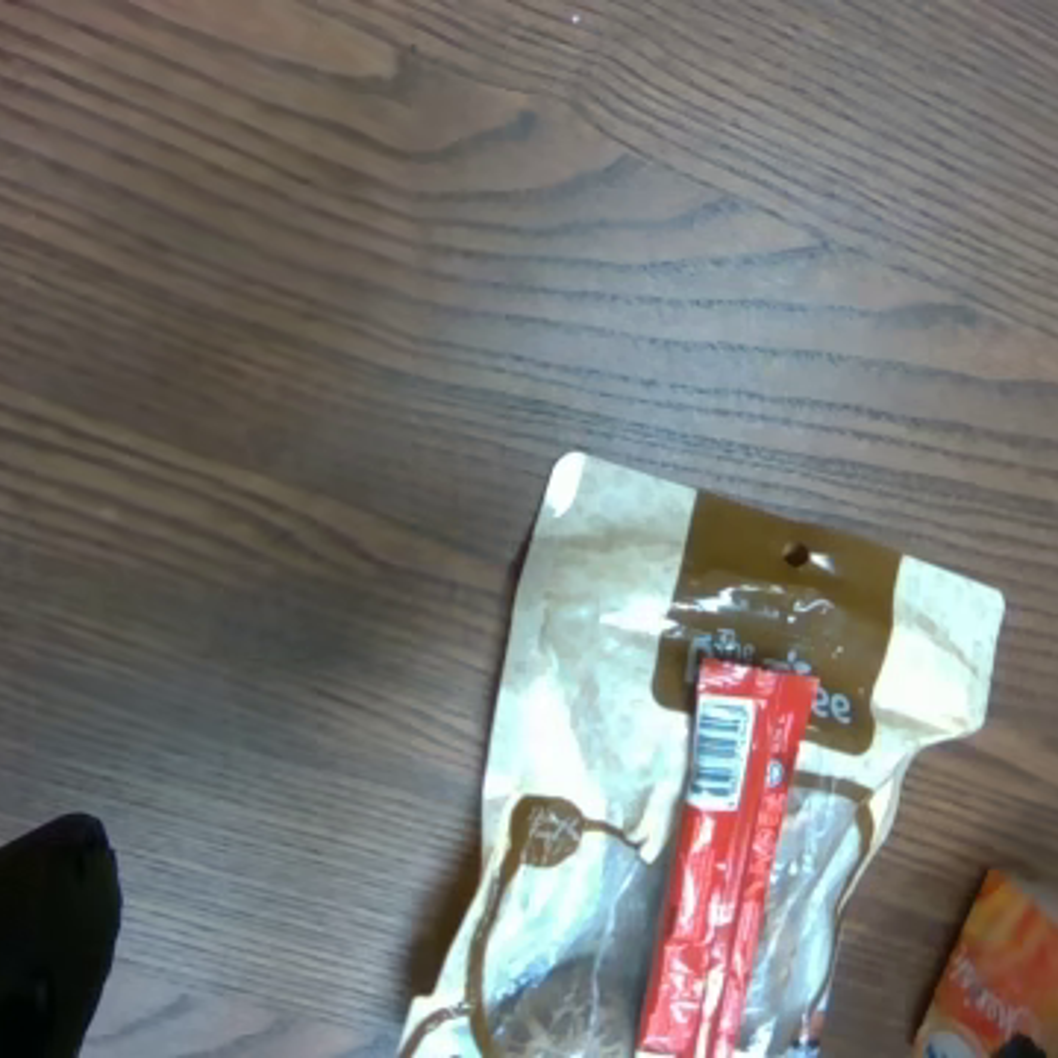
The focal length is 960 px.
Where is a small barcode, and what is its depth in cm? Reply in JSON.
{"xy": [721, 745], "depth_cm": 26.4}
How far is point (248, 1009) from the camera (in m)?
0.29
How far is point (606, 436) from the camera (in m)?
0.28
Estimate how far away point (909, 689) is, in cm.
29.2
